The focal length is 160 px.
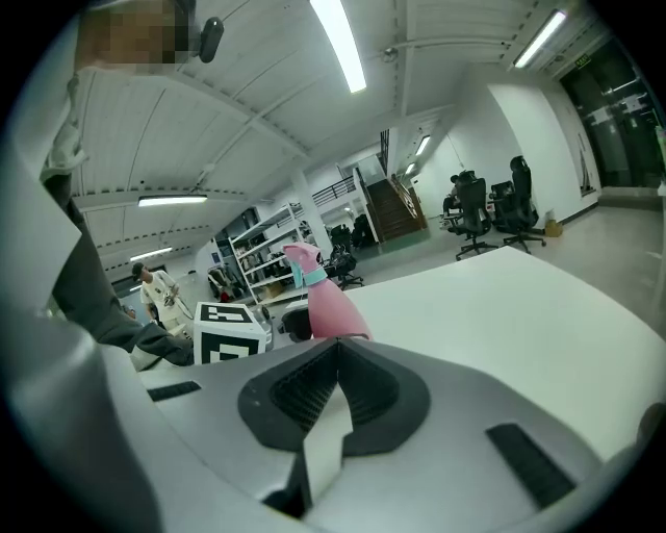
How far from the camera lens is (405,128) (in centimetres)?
275.0

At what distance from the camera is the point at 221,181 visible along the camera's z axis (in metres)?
2.436

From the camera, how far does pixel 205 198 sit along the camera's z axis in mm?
2185

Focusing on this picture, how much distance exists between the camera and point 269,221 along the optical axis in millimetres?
3149

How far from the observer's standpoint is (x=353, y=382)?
0.086 meters

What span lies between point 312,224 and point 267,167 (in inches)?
59.56

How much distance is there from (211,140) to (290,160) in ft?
5.548

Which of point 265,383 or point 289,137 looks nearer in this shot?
point 265,383

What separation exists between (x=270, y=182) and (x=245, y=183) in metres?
0.550

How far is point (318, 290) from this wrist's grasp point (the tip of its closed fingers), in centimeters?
10.2

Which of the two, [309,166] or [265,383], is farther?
[309,166]

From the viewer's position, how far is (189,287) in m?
4.023

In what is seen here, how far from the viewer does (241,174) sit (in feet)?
8.491

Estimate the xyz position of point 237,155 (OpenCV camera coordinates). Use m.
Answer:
(-1.612, -1.742, 2.043)

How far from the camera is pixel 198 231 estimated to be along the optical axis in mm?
3503

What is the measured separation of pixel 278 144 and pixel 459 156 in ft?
12.252

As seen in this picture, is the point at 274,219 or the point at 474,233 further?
the point at 274,219

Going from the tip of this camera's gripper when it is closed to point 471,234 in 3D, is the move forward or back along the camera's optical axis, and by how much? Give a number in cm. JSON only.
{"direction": "forward", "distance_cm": 175.6}

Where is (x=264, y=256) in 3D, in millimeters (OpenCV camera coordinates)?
(-1789, -134, 3745)

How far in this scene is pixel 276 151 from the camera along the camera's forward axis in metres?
2.427

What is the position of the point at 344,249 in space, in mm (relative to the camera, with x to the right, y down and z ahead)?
(154, -226, 2789)

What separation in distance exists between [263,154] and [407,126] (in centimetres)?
308.8

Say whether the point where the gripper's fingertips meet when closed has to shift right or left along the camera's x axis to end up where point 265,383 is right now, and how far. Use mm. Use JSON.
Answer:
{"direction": "left", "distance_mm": 25}

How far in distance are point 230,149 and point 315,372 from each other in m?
2.964

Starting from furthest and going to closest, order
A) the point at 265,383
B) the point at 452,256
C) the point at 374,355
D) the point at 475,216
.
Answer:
the point at 452,256 → the point at 475,216 → the point at 374,355 → the point at 265,383

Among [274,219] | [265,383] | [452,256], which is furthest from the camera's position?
[274,219]

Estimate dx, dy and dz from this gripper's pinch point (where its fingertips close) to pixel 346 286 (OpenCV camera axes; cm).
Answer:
(18.4, 40.1, 274.1)
